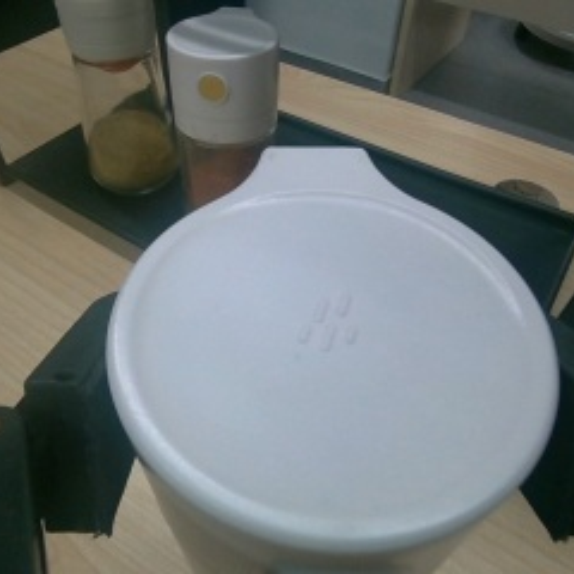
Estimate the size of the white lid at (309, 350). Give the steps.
True span ≈ 5.8 cm
Edge pixels: (161, 239), (505, 497)
Apparent span = √((505 − 161)² + (497 − 239)²) = 430 px
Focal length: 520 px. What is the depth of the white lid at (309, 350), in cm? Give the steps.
Distance = focal length × true span / apparent span = 520 × 5.8 / 430 = 7.0 cm
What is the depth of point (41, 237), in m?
0.388
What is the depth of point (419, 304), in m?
0.074
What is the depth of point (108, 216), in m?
0.388
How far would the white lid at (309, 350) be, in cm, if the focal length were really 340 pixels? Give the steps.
Distance = focal length × true span / apparent span = 340 × 5.8 / 430 = 4.6 cm
